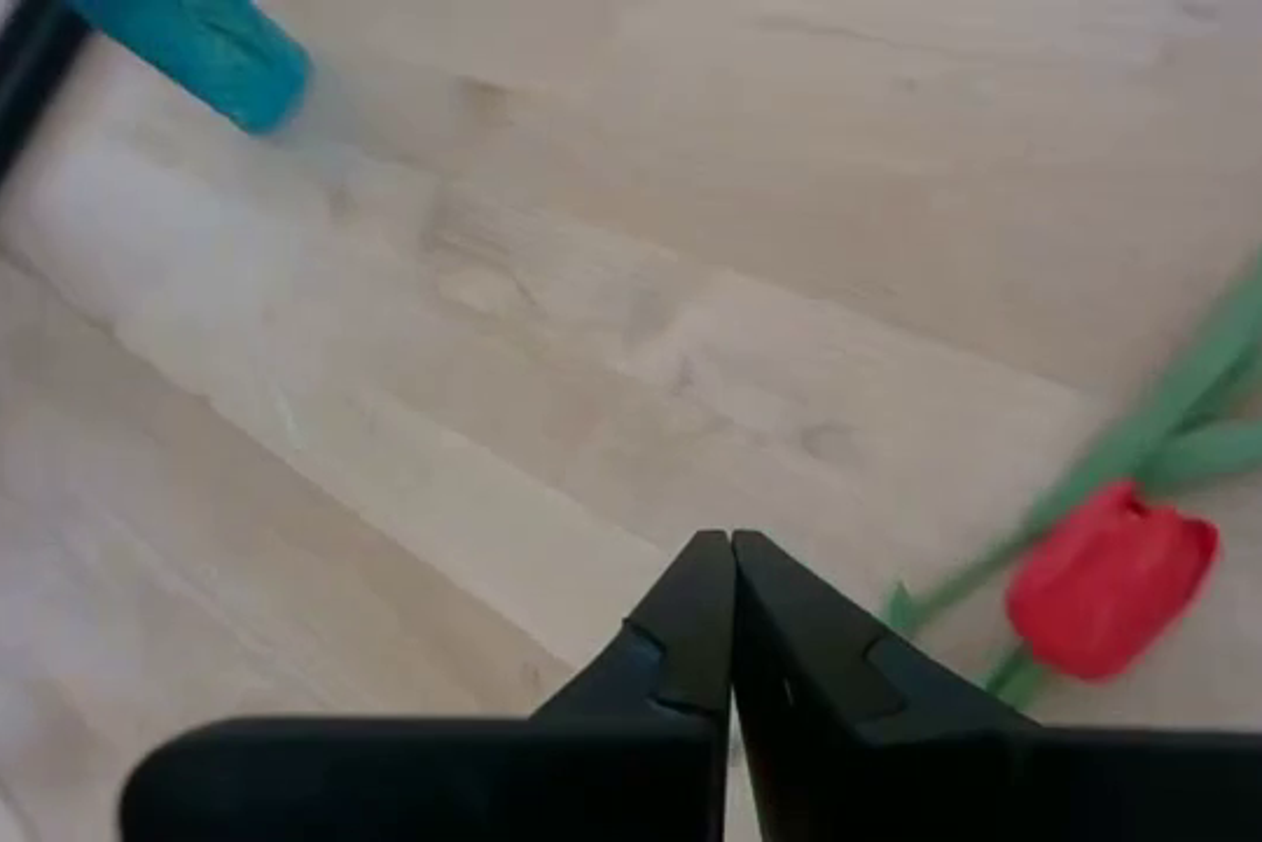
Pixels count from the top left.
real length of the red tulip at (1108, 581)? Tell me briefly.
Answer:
The span of the red tulip at (1108, 581) along its longest direction is 1.8 inches.
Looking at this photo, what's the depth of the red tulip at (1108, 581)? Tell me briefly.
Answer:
The red tulip at (1108, 581) has a depth from the camera of 6.5 inches.
